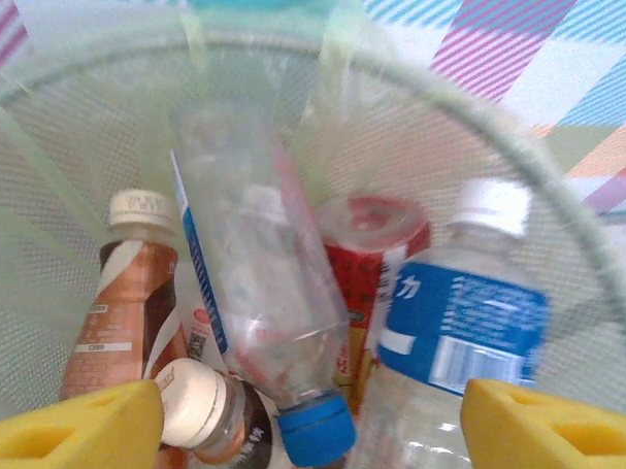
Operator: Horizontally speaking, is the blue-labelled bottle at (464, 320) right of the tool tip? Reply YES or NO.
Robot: YES
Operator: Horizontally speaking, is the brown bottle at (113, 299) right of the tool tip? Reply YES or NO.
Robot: NO
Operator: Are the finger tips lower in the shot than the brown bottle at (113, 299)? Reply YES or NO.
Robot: YES
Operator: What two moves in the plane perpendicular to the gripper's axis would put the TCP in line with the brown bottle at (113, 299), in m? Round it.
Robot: left by 0.09 meters / down by 0.03 meters
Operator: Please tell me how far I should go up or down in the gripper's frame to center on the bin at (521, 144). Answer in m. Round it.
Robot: up by 0.04 meters
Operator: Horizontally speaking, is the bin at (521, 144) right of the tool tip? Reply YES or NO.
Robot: YES
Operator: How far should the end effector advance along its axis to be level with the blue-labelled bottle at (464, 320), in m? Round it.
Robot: 0.05 meters
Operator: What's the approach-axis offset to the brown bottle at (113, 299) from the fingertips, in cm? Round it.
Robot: 9 centimeters
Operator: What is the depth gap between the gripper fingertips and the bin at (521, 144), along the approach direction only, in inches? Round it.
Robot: 4 inches
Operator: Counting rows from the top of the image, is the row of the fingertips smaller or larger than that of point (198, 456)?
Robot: smaller
